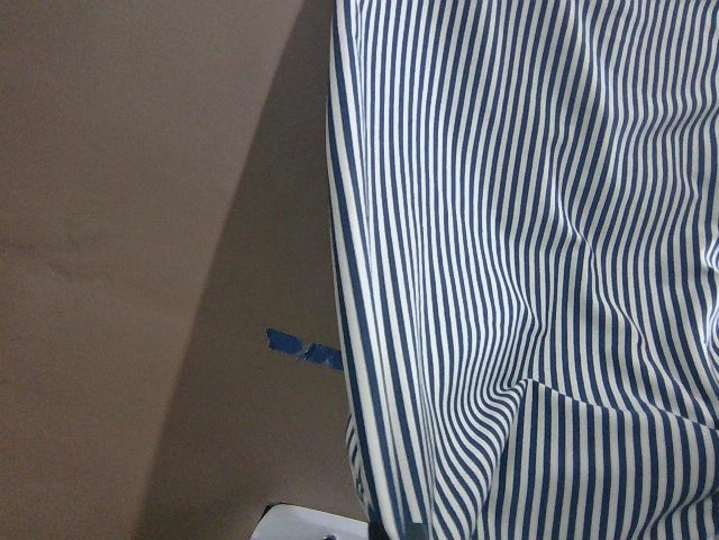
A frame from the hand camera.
Which one is deeper in the image, the spot at (82, 151) or the spot at (348, 170)? Answer in JSON. -> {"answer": "spot at (82, 151)"}
What's the distance to the spot at (120, 315) from the camera position (mm)? Answer in JSON. -> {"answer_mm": 271}
Report the point-to-point distance between the spot at (39, 164) and the spot at (120, 315). Answer in mm. Answer in JSON. -> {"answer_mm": 85}
please estimate depth for the spot at (317, 147)
Answer in mm. Answer in JSON. -> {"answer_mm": 284}
Checking: how far is the spot at (82, 151) from the spot at (161, 191) (mm)? Answer in JSON. -> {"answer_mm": 43}
If I'm looking through this camera, how far away is the spot at (34, 87) (mm)? Answer in JSON. -> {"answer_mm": 259}
How far does the camera sit from the spot at (161, 191) (mm)? Answer in JSON. -> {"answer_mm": 272}
